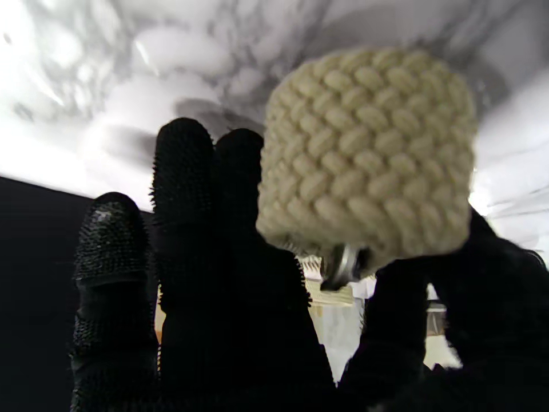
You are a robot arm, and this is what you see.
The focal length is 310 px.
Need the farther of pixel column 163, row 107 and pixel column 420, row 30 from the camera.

pixel column 163, row 107

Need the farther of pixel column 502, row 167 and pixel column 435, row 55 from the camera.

pixel column 502, row 167

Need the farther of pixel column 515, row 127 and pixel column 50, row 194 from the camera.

pixel column 50, row 194

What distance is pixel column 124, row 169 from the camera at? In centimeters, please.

13.0

